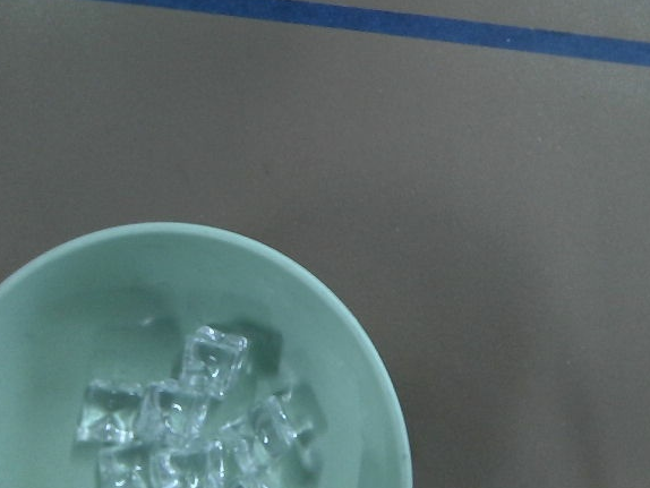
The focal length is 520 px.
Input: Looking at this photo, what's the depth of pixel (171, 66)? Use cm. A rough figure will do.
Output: ~21 cm
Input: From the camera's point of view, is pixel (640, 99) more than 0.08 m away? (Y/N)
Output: Y
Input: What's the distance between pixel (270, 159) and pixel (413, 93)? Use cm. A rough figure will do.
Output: ~6 cm
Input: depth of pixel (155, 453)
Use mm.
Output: ~183 mm
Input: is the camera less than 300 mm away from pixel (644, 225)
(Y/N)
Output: Y
